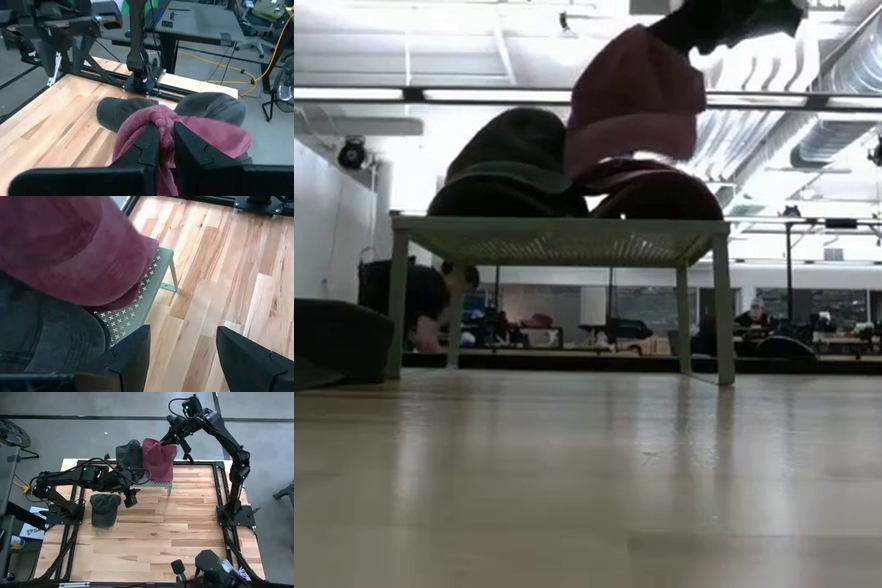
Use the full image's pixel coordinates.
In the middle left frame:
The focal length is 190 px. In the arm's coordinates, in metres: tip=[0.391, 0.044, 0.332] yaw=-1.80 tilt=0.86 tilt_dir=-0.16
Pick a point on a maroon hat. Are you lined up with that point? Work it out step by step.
Maroon hat: pixel (53, 244)
Going straight down, the gripper lands at: (185, 390)
Gap right in the image ≈ -0.119 m
Gap up in the image ≈ 0.102 m
Image right, in the arm's axes = (cos(yaw), sin(yaw)) = (cos(-1.80), sin(-1.80)) = (-0.227, -0.974)
Image up, in the arm's axes = (-sin(yaw), cos(yaw)) = (0.974, -0.227)
Move = gap right × image right + gap up × image up = -0.119 × (-0.227, -0.974) + 0.102 × (0.974, -0.227) = (0.126, 0.093) m
New position = tip + move = (0.391, 0.044) + (0.126, 0.093) = (0.517, 0.137) m
Distance to move = √(0.126² + 0.093²) = 0.157 m
Lined up (within 0.02 m)? 0.157 ≥ 0.02, so no
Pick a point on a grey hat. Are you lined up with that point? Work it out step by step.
Grey hat: pixel (28, 332)
Going straight down, the gripper lands at: (185, 390)
Gap right in the image ≈ -0.169 m
Gap up in the image ≈ 0.038 m
Image right, in the arm's axes = (cos(yaw), sin(yaw)) = (cos(-1.80), sin(-1.80)) = (-0.227, -0.974)
Image up, in the arm's axes = (-sin(yaw), cos(yaw)) = (0.974, -0.227)
Move = gap right × image right + gap up × image up = -0.169 × (-0.227, -0.974) + 0.038 × (0.974, -0.227) = (0.075, 0.156) m
New position = tip + move = (0.391, 0.044) + (0.075, 0.156) = (0.466, 0.200) m
Distance to move = √(0.075² + 0.156²) = 0.173 m
Lined up (within 0.02 m)? 0.173 ≥ 0.02, so no
